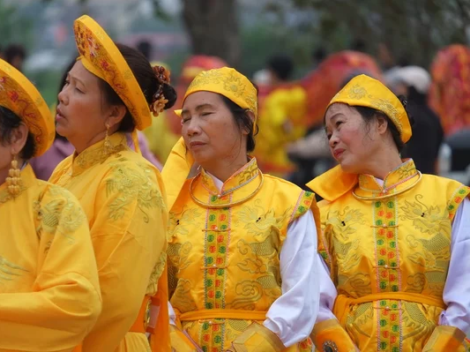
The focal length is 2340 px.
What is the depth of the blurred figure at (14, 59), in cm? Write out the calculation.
Edge pixels: (20, 44), (20, 71)
Physical size ≈ 22.6 cm
Size in pixels = 71 − 44 = 27 px
Depth = focal length × physical size / size in pixels = 2340 × 22.6 / 27 = 1958.7 cm
